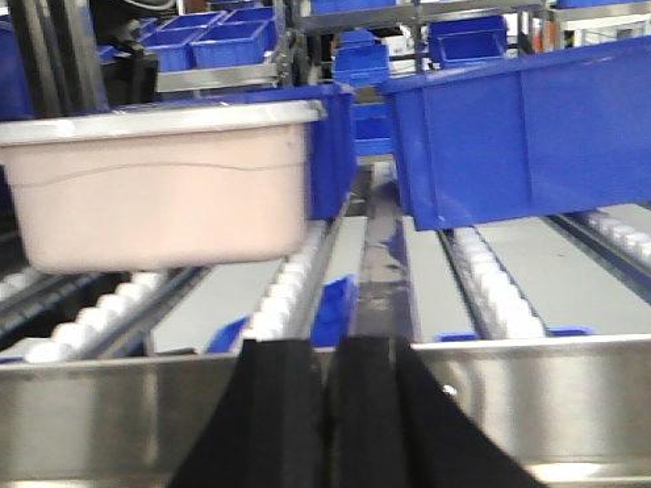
What's the depth to the rail seen at (57, 425), in inches? Answer: 14.2 inches
What's the depth to the white bin seen at (162, 180), in inches? Answer: 22.5 inches
What's the depth to the blue crate seen at (568, 134), in inches? Answer: 26.2 inches
What's the depth to the spot at (41, 237), in inches? Answer: 23.5 inches
What's the depth to the spot at (567, 476), in inches? Answer: 13.6 inches
